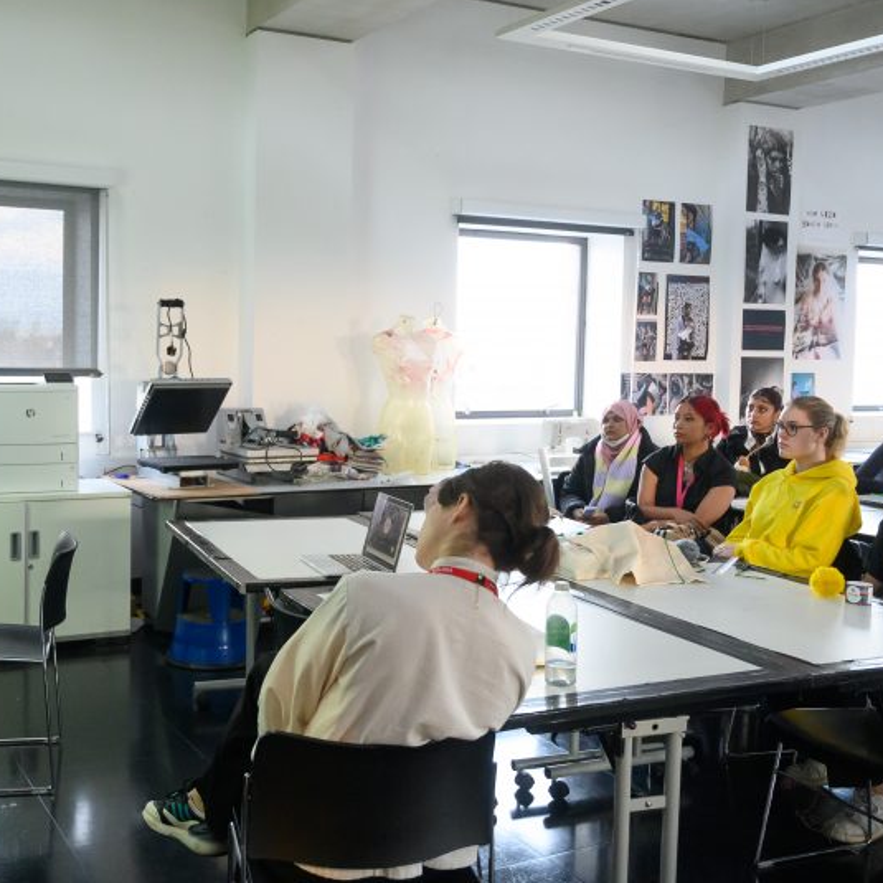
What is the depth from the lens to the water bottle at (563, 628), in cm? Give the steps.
Opposite edges: (561, 580), (561, 688)
True span parallel to the image plane: about 23.6 cm
Span in pixels = 688 - 580 = 108 px
Focal length: about 1130 px
Distance from the camera = focal length * true span / span in pixels = 1130 * 23.6 / 108 = 246.9 cm
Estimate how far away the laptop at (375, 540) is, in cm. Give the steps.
Opposite edges: (322, 577), (411, 503)
True span parallel to the image plane: about 35.8 cm
Span in pixels = sqrt((411 - 322)^2 + (577 - 503)^2) = 116 px
Distance from the camera = focal length * true span / span in pixels = 1130 * 35.8 / 116 = 348.7 cm
